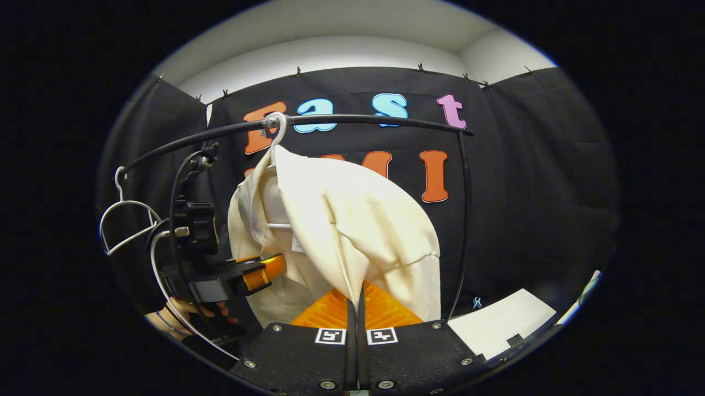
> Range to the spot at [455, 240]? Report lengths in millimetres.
From where the picture was taken, the spot at [455, 240] is about 898 mm away.
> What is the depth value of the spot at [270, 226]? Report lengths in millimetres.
The spot at [270, 226] lies at roughly 231 mm from the camera.
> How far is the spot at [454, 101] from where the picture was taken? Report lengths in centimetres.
The distance from the camera to the spot at [454, 101] is 79.0 cm.
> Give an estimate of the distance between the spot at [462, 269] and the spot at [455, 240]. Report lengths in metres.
From the spot at [462, 269] to the spot at [455, 240] it is 0.599 m.
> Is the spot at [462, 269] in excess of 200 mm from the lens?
Yes
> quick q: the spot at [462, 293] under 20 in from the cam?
No
